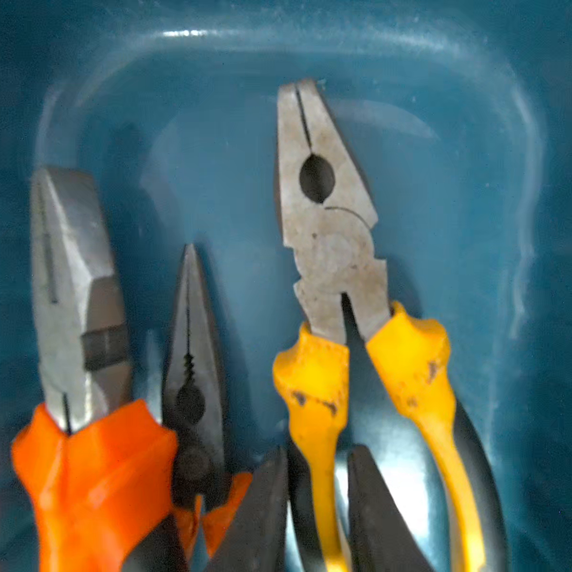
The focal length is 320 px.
<question>Give the along-axis distance from the fingertip plane to the pliers @ (326, 213). Give it in mm.</question>
<answer>Roughly 20 millimetres.</answer>
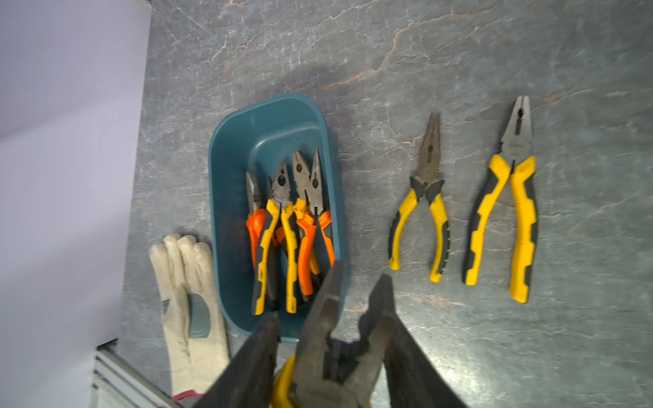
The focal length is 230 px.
<question>Give the along-axis distance from the fingertip plane to the dark teal storage box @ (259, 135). Give it in mm.</question>
<answer>Roughly 259 millimetres.</answer>
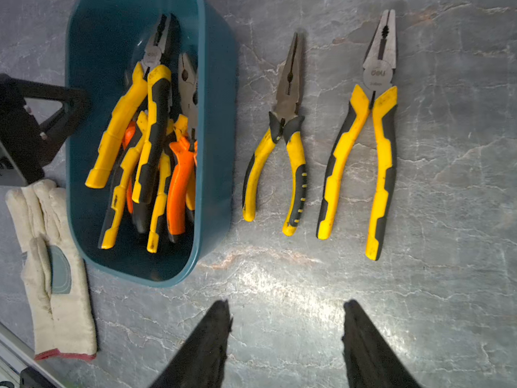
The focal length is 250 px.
<question>Give the along-axis distance from the fingertip plane to the dark teal storage box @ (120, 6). Give it in mm.</question>
<answer>Roughly 217 millimetres.</answer>
